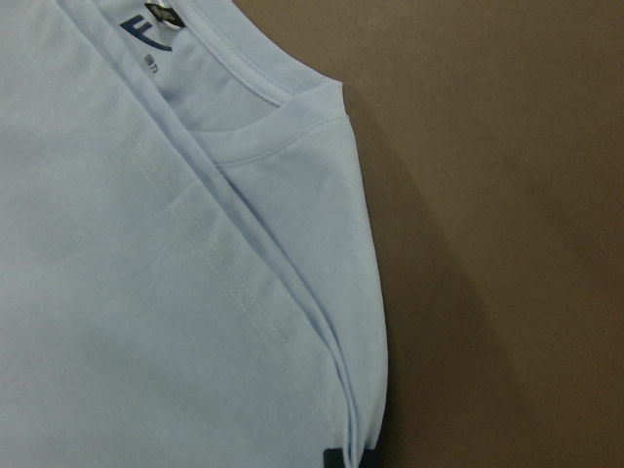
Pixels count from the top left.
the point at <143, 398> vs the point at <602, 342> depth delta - 3 cm
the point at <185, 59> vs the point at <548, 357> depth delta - 5 cm
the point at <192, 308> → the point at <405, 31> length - 16 cm
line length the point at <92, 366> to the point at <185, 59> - 15 cm
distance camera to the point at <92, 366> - 21 cm
